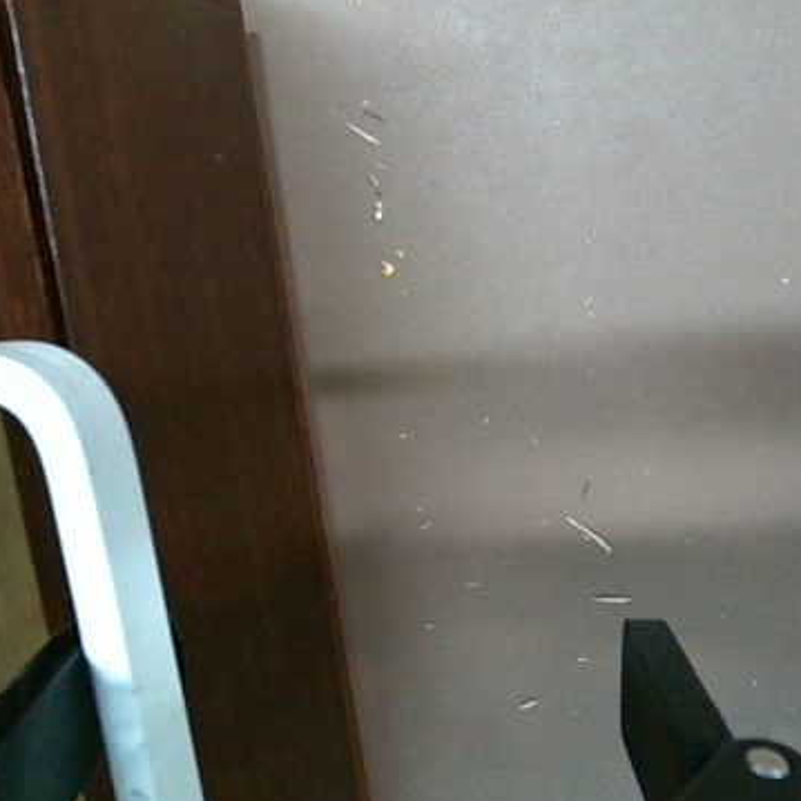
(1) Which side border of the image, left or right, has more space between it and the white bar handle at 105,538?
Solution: right
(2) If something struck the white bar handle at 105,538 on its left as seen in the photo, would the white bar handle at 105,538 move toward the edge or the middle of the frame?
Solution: the middle
